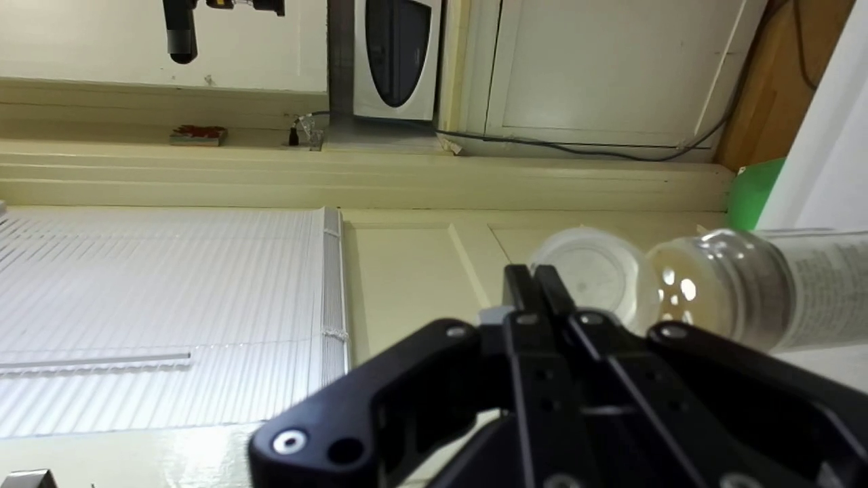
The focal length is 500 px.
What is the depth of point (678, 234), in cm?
144.1
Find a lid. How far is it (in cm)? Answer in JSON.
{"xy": [607, 273], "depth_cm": 18.5}
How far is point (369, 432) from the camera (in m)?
0.089
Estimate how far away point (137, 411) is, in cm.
65.8
